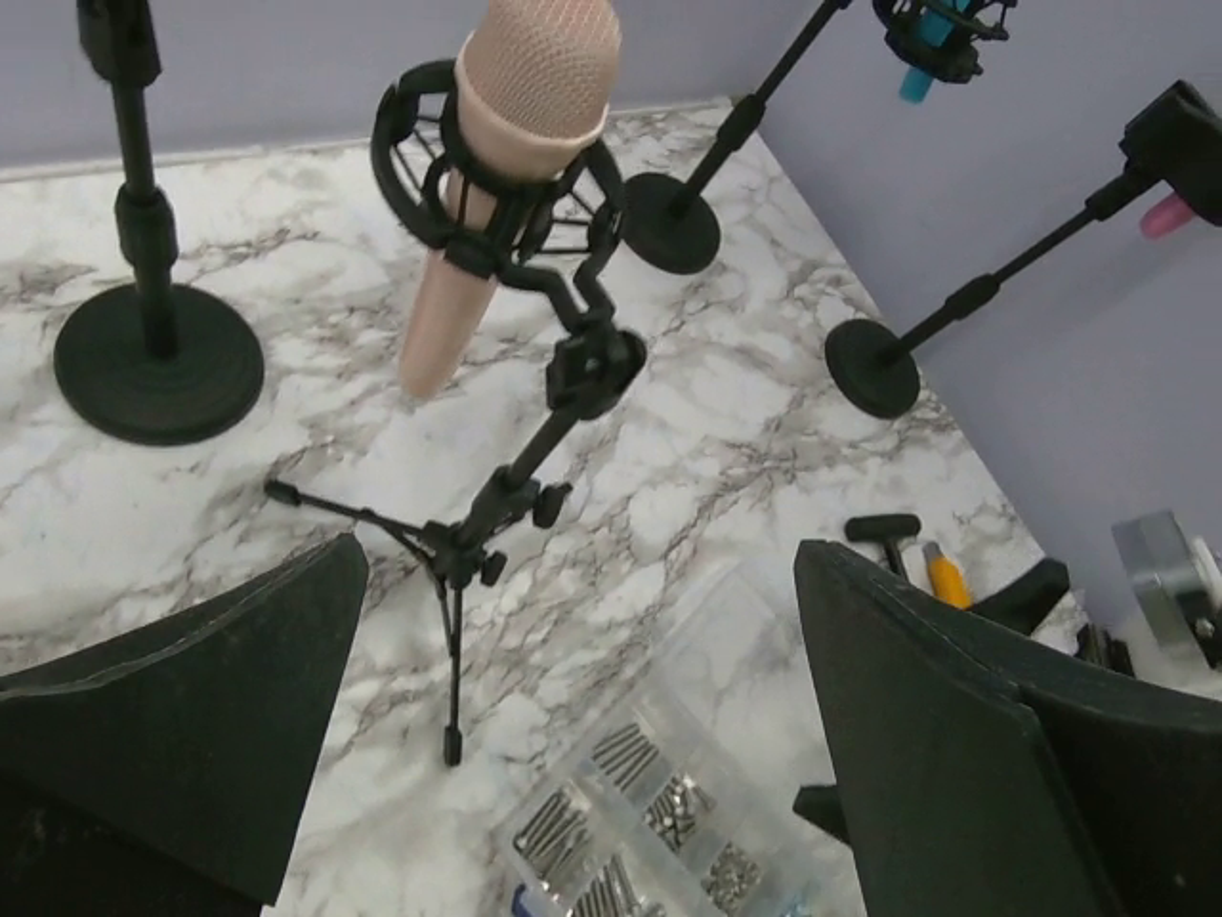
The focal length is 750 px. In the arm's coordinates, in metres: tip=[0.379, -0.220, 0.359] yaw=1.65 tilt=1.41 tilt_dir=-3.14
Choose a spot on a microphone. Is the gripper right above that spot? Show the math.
Microphone: at (537, 71)
Going straight down, the gripper lands at: (360, 775)
Error right in the image ≈ -0.018 m, ignoring height (the point only appears right of the landing spot because of the viewpoint)
Error up in the image ≈ 0.148 m
Image right, in the arm's axes = (cos(yaw), sin(yaw)) = (cos(1.65), sin(1.65)) = (-0.079, 0.997)
Image up, in the arm's axes = (-sin(yaw), cos(yaw)) = (-0.997, -0.079)
Move = error right * image right + error up * image up = -0.018 * (-0.079, 0.997) + 0.148 * (-0.997, -0.079) = (-0.146, -0.030) m
Goal = tip + move = (0.379, -0.220) + (-0.146, -0.030) = (0.233, -0.250) m
Length of the move = sqrt((-0.146)^2 + (-0.030)^2) = 0.149 m
Lined up (within 0.02 m)? 0.149 >= 0.02, so no
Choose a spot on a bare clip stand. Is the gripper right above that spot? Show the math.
Bare clip stand: at (159, 363)
Going straight down, the gripper lands at: (360, 775)
Error right in the image ≈ -0.154 m
Error up in the image ≈ 0.214 m
Image right, in the arm's axes = (cos(yaw), sin(yaw)) = (cos(1.65), sin(1.65)) = (-0.079, 0.997)
Image up, in the arm's axes = (-sin(yaw), cos(yaw)) = (-0.997, -0.079)
Move = error right * image right + error up * image up = -0.154 * (-0.079, 0.997) + 0.214 * (-0.997, -0.079) = (-0.201, -0.170) m
Goal = tip + move = (0.379, -0.220) + (-0.201, -0.170) = (0.178, -0.390) m
Length of the move = sqrt((-0.201)^2 + (-0.170)^2) = 0.263 m
Lined up (within 0.02 m)? 0.263 >= 0.02, so no
